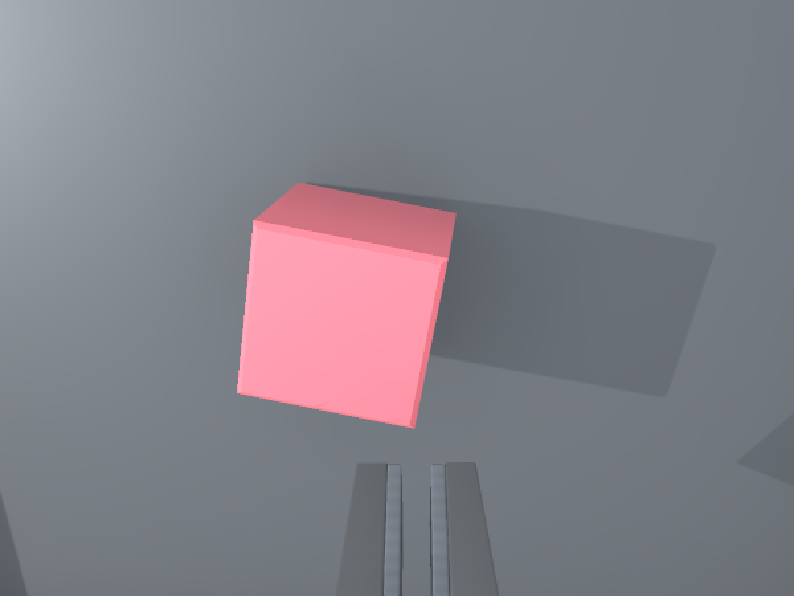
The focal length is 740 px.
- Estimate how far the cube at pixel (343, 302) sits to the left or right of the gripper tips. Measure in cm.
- 1.3 centimetres to the left
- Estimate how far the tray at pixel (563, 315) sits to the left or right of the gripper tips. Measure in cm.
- 3.4 centimetres to the right
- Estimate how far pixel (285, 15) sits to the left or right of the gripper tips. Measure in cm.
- 2.6 centimetres to the left
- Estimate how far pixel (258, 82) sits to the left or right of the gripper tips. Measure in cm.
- 3.3 centimetres to the left
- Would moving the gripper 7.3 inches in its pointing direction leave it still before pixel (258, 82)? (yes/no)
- no
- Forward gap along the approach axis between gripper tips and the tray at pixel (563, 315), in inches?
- ~2.0 inches
